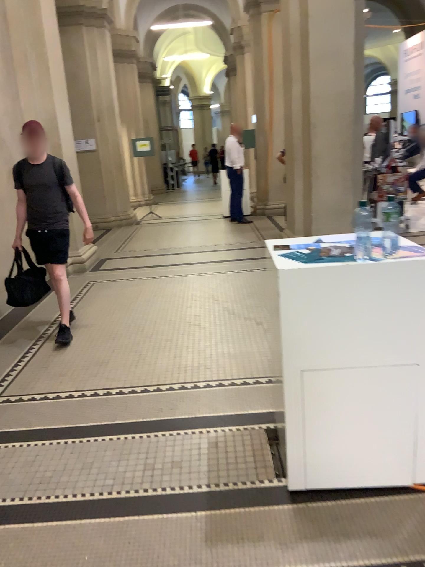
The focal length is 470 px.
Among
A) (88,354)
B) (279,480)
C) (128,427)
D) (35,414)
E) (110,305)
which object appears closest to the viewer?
(279,480)

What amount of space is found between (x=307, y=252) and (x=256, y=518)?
1.10 meters

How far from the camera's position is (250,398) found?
9.12 ft

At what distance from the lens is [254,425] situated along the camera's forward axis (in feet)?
8.28

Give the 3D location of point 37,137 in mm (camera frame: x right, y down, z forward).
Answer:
(-1396, -1122, 3777)

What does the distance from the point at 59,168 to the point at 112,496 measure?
8.78ft

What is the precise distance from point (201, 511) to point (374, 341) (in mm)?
1000

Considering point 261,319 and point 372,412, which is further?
point 261,319

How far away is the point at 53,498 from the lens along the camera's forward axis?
2088mm

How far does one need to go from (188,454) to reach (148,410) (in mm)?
504

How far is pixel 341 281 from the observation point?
1.73m

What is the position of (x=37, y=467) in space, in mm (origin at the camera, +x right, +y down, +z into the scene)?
(-856, 935, 2316)

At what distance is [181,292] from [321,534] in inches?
130

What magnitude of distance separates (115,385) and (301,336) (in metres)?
1.68

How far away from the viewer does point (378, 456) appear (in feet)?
6.27

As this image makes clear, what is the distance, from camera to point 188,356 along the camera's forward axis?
3.42 metres

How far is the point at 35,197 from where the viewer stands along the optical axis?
3.82 metres

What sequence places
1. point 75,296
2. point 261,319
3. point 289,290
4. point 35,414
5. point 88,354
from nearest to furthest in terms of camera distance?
point 289,290 → point 35,414 → point 88,354 → point 261,319 → point 75,296

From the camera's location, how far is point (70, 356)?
3566 millimetres

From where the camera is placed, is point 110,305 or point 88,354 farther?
point 110,305

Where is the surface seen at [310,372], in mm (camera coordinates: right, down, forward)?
(382, 368, 1827)

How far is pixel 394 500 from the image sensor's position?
191cm
